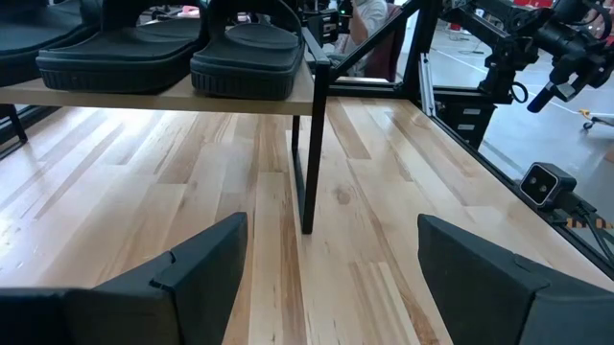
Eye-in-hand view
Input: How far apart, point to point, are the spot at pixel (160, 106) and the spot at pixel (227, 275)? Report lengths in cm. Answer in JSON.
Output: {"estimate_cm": 19.6}
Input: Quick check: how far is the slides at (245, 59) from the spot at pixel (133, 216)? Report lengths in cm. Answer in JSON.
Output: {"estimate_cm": 22.3}
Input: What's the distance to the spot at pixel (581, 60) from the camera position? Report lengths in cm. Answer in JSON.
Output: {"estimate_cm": 57.3}
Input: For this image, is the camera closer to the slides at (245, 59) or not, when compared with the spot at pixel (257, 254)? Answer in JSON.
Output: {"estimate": true}
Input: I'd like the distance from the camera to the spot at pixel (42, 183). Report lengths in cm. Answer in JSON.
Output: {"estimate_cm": 37.3}
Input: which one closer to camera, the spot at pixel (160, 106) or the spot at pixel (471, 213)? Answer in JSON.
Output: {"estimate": "spot at pixel (160, 106)"}
